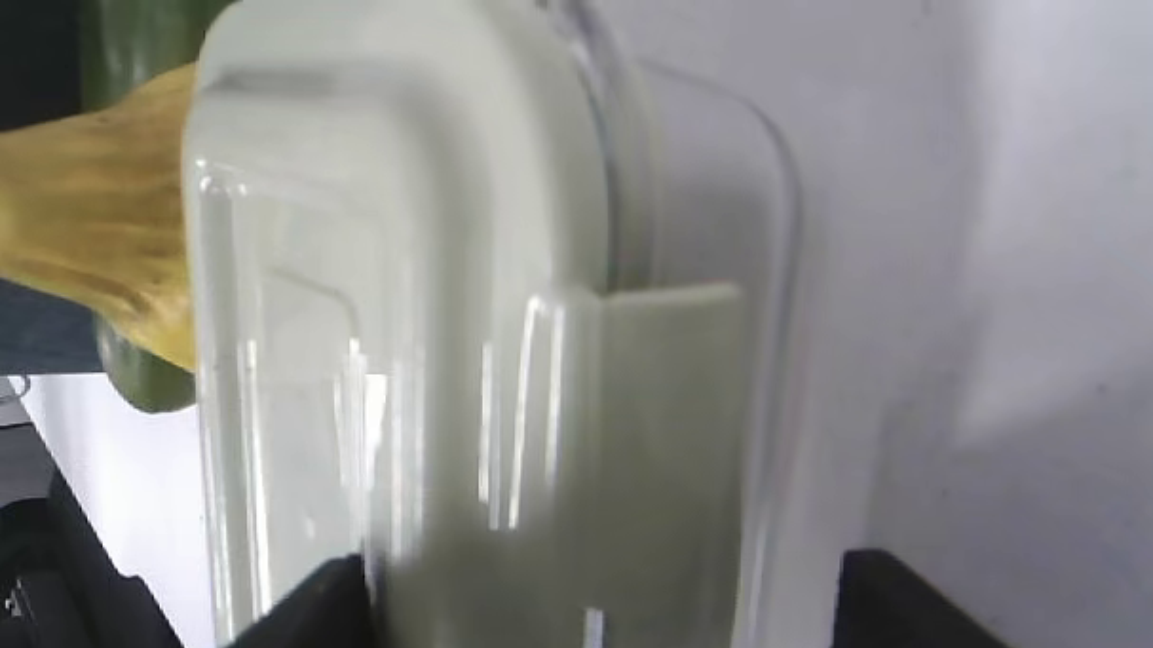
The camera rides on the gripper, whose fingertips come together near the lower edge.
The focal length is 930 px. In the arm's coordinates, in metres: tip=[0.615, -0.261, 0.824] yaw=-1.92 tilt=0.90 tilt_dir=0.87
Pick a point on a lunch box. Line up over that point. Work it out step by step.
Lunch box: pixel (475, 476)
Going straight down, the gripper lands at: (603, 617)
Offset right in the picture ~ 0.012 m, ignoring height (the point only appears left of the landing spot because of the viewpoint)
Offset up in the picture ~ 0.025 m
Picture right, in the arm's axes = (cos(yaw), sin(yaw)) = (cos(-1.92), sin(-1.92)) = (-0.342, -0.940)
Picture up, in the arm's axes = (-sin(yaw), cos(yaw)) = (0.940, -0.342)
Move = offset right * picture right + offset up * picture up = 0.012 * (-0.342, -0.940) + 0.025 * (0.940, -0.342) = (0.019, -0.020) m
New position = tip + move = (0.615, -0.261) + (0.019, -0.020) = (0.634, -0.281) m
Distance to move = sqrt(0.019**2 + (-0.020)**2) = 0.028 m
Lined up already (within 0.02 m)? 0.028 >= 0.02, so no
